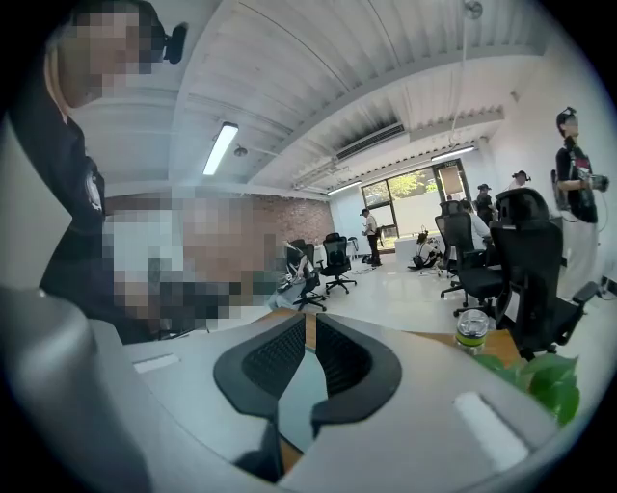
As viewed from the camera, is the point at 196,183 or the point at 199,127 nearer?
the point at 199,127

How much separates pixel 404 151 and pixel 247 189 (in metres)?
4.29

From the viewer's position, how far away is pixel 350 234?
5.34m

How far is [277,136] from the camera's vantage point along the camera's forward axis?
6.996ft

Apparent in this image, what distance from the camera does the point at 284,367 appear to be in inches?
2.52

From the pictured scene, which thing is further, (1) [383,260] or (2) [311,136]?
(1) [383,260]

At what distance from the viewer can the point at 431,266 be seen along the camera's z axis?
2570 millimetres

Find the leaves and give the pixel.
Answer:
(546, 380)

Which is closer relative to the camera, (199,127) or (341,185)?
(199,127)

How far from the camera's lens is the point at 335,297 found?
246.1 cm

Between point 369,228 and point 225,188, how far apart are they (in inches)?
141.63

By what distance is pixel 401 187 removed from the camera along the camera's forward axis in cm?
422.4

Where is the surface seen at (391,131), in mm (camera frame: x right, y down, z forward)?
(1382, -1930, 1947)

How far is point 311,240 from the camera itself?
4738mm

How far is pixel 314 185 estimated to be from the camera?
4767mm

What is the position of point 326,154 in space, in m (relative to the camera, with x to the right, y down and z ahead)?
(0.339, -2.043, 3.031)

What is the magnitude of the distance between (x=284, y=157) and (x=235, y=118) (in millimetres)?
1408

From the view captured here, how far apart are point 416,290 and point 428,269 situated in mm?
987
